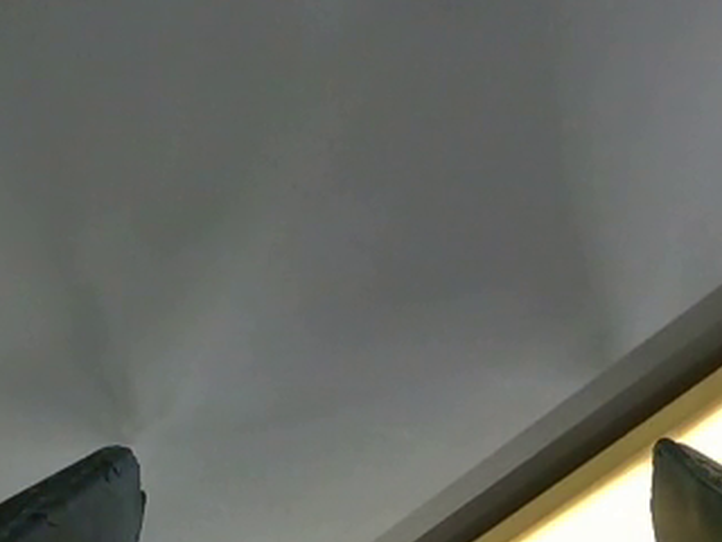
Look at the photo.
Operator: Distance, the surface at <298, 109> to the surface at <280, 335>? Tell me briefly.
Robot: Just about 3.9 cm.
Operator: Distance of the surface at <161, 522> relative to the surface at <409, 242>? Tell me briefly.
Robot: That's roughly 7.3 cm.
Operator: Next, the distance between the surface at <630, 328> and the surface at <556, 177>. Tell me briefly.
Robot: I'd say 3.4 cm.
